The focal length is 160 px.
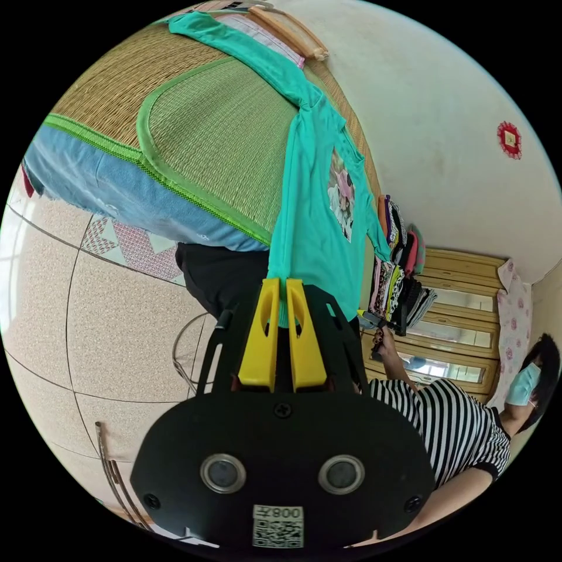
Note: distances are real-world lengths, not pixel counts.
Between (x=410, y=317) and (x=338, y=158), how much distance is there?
5.459ft

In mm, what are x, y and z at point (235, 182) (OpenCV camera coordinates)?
(-87, -188, 259)

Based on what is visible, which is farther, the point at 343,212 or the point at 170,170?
the point at 343,212

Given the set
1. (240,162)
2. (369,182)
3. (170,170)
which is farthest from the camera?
(369,182)

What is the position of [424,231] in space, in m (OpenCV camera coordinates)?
(1.825, -0.704, 1.594)

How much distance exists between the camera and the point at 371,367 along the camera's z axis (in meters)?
1.859

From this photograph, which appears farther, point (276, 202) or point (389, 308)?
point (389, 308)

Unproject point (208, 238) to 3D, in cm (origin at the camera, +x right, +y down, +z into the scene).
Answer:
(-16.0, -10.1, 32.1)

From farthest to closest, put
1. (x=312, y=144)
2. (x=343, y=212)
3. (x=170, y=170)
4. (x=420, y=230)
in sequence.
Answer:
(x=420, y=230)
(x=343, y=212)
(x=312, y=144)
(x=170, y=170)

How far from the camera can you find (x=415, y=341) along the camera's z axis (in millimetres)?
1635

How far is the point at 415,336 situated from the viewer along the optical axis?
165.3 centimetres

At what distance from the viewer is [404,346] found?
5.571ft

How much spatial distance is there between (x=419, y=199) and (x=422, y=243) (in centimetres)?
51.4

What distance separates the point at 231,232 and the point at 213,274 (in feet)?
0.404

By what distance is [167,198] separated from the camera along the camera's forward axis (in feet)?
0.664

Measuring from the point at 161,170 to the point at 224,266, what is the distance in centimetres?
24.4

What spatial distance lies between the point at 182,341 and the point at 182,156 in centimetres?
103.8

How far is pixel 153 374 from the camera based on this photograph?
0.744m

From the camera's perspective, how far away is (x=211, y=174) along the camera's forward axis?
22.4cm

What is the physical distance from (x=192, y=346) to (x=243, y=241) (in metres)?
0.958

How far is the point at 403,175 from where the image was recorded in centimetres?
104.2

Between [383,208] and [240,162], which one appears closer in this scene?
[240,162]

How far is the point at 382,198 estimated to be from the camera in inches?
47.55
